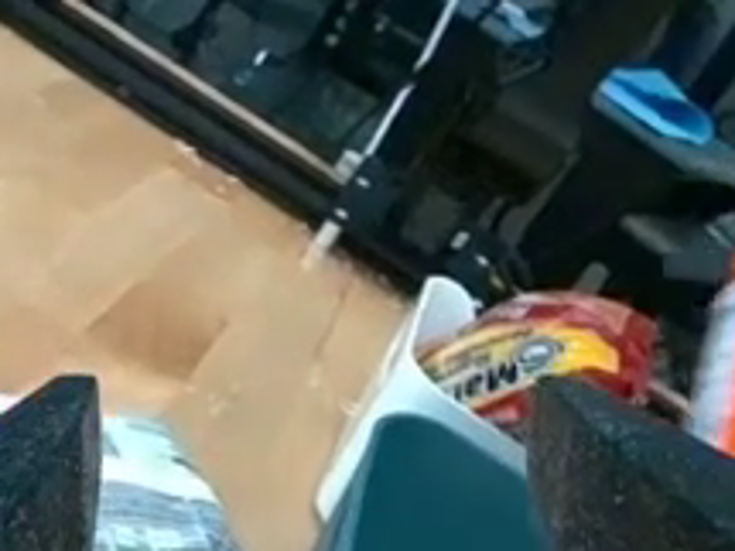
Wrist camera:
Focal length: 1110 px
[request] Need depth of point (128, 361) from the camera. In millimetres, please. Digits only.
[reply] 481
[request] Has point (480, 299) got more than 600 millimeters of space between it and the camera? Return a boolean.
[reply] True
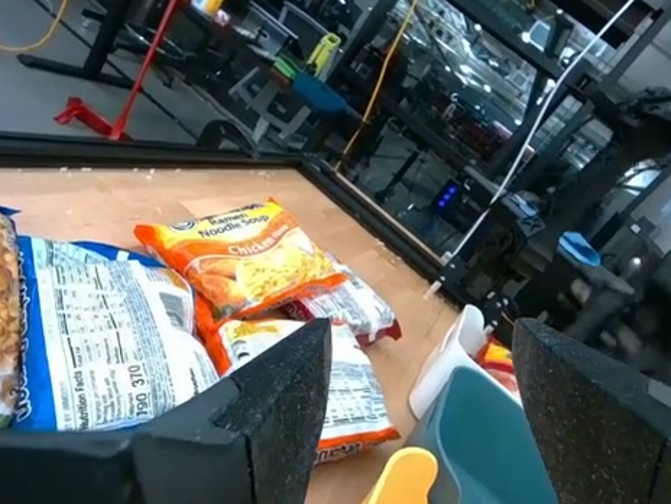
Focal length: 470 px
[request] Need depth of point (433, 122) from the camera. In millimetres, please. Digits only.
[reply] 3235
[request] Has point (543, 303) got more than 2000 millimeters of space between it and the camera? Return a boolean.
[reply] False
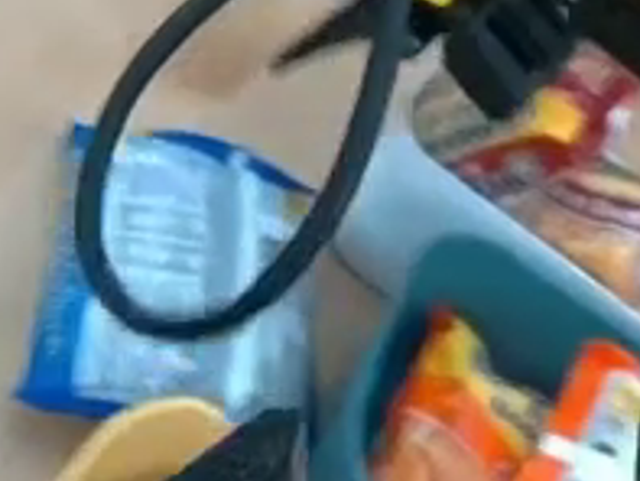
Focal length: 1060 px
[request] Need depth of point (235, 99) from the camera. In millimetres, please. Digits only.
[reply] 532
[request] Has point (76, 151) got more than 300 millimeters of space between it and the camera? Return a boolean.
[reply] True
